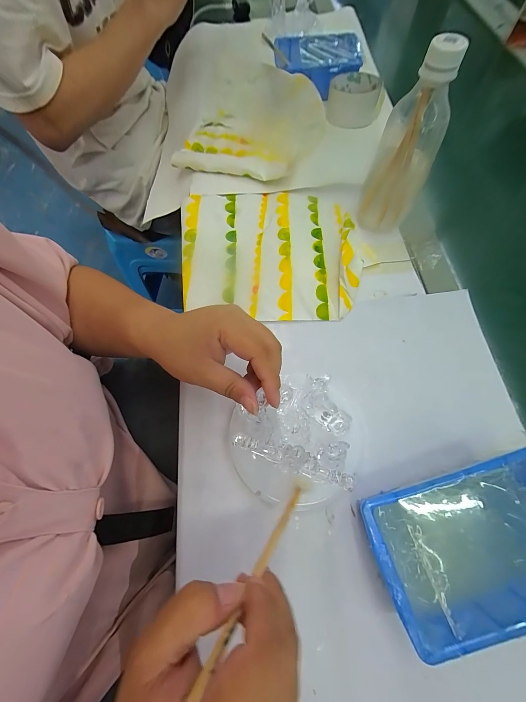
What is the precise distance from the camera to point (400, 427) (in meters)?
0.280

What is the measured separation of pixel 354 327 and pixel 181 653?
292 mm

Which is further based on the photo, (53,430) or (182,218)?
(182,218)

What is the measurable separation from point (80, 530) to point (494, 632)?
0.914ft

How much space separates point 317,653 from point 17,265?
38.8cm

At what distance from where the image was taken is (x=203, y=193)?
410 mm

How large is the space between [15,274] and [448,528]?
387mm

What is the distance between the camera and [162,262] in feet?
2.519

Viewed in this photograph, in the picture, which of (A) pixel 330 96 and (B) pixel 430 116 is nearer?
(B) pixel 430 116

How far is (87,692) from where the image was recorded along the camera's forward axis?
0.254m

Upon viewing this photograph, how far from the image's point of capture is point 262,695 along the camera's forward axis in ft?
0.344

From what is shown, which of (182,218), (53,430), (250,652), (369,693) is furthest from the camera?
(182,218)

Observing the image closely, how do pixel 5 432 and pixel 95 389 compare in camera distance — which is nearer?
pixel 5 432

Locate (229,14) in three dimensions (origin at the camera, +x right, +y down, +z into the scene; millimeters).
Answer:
(-88, -871, 711)

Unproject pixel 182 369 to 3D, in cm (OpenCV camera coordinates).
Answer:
(-6.3, 1.5, 21.7)

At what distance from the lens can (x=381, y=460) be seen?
26.5 cm

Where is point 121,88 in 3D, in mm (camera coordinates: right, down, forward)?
(-224, -416, 436)

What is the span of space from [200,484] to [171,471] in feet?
0.348

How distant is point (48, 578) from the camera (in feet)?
0.530

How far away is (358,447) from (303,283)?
0.198 metres

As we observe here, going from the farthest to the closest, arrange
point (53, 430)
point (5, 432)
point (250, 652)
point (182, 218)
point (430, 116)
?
point (182, 218) → point (430, 116) → point (53, 430) → point (5, 432) → point (250, 652)

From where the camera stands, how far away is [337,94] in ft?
1.431

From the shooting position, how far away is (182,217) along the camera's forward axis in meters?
0.394
